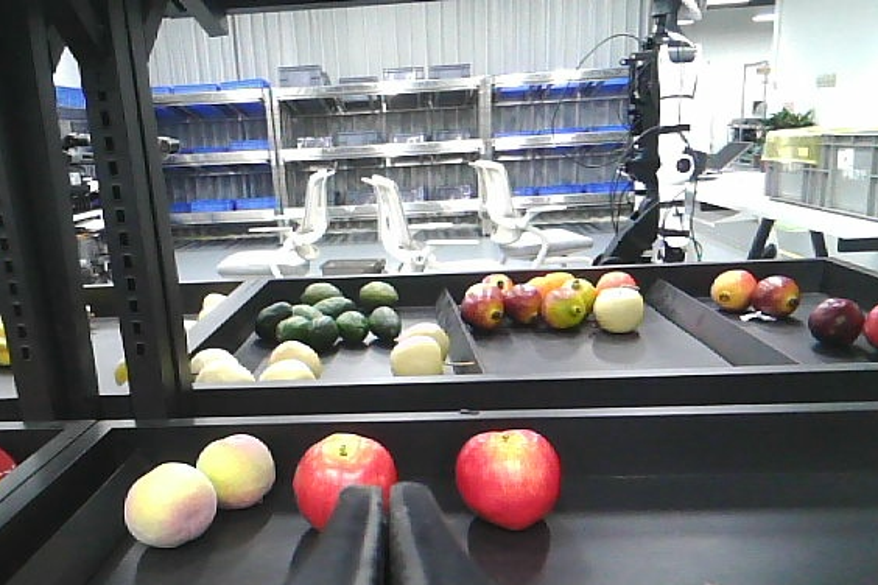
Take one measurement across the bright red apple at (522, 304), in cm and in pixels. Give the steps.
Physical size ≈ 7.4 cm
Edges: (522, 283), (522, 322)
Size in pixels = 322 - 283 = 39 px
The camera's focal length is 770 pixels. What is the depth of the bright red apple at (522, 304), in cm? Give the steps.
Depth = focal length * physical size / size in pixels = 770 * 7.4 / 39 = 146.1 cm
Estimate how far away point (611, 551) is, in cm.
68.2
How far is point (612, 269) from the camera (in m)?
1.571
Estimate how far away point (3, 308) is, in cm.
85.9
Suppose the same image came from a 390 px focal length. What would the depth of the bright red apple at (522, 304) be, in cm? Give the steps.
Depth = focal length * physical size / size in pixels = 390 * 7.4 / 39 = 74.0 cm
